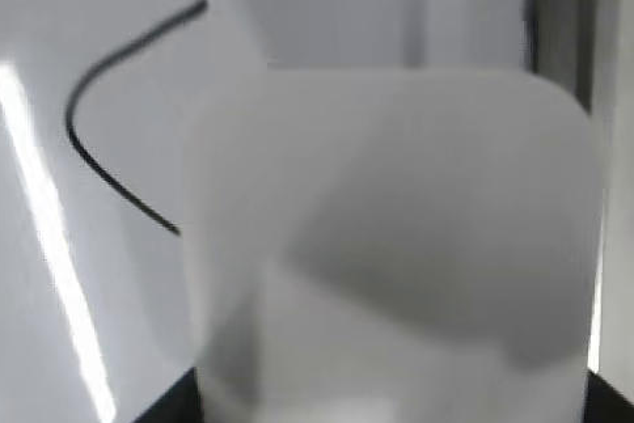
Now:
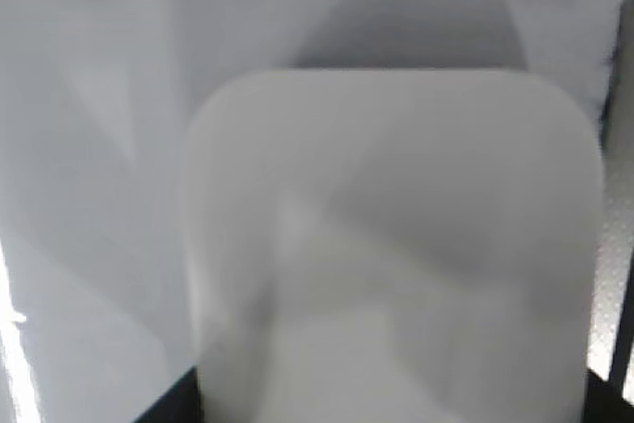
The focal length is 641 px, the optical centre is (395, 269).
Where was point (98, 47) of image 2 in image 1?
out of view
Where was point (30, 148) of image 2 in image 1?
out of view
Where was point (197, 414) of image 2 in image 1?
on the gripper
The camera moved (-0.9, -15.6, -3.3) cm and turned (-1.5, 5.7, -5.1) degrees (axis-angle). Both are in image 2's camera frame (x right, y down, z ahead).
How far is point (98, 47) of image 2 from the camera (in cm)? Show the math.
In image 1: out of view, so can't triangulate
Depth ≈ 10.9 cm
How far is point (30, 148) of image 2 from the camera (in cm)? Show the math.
In image 1: out of view, so can't triangulate
Depth ≈ 11.7 cm
